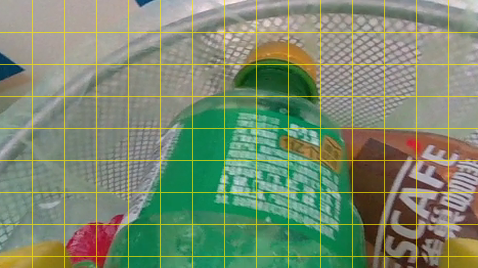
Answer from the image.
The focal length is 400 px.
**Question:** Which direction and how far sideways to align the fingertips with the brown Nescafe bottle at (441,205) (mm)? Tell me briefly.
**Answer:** Around 50mm to the right.

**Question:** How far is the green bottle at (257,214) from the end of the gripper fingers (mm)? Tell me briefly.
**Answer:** I estimate 16mm.

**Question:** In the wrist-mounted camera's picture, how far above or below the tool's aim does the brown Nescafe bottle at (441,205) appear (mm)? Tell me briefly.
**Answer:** Offset is 4mm up.

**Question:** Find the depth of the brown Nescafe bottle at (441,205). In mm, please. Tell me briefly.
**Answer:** 106mm.

